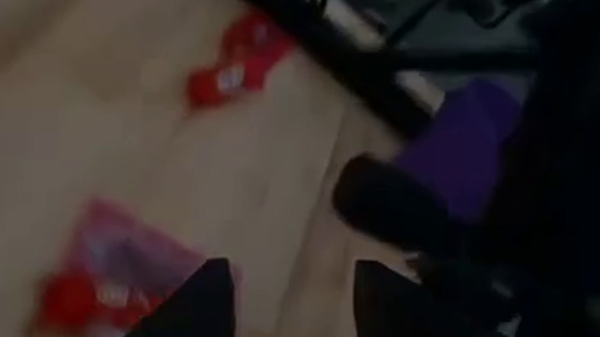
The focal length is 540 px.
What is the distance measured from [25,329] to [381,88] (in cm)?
48.8

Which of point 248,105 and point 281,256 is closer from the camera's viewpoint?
point 281,256

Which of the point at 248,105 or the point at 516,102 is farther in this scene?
the point at 516,102

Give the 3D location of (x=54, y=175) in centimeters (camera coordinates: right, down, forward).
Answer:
(-15.2, 0.4, 31.9)

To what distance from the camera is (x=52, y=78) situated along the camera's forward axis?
0.360m

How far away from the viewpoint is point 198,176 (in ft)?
1.316

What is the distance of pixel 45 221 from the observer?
29.8cm

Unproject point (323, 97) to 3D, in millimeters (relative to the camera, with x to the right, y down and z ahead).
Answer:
(24, -77, 594)

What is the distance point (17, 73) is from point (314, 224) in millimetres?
257

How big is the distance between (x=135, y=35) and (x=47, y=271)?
23.2 centimetres

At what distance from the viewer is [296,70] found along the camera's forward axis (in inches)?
23.15

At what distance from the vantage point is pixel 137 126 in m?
0.387

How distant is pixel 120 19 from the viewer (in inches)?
17.50

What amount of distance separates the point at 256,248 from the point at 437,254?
0.188m

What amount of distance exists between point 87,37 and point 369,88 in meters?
0.340

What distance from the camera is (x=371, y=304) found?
0.093 meters

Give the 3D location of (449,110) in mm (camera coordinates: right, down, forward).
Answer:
(150, -58, 564)

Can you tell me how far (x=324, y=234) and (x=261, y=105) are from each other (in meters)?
0.137

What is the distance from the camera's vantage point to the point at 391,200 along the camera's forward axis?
0.777 ft

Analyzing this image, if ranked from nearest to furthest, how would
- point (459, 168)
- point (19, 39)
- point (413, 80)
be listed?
point (19, 39)
point (459, 168)
point (413, 80)

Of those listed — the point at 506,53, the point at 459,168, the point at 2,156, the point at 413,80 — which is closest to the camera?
the point at 2,156

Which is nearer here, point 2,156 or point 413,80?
point 2,156

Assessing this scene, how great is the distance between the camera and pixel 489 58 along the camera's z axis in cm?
59.1
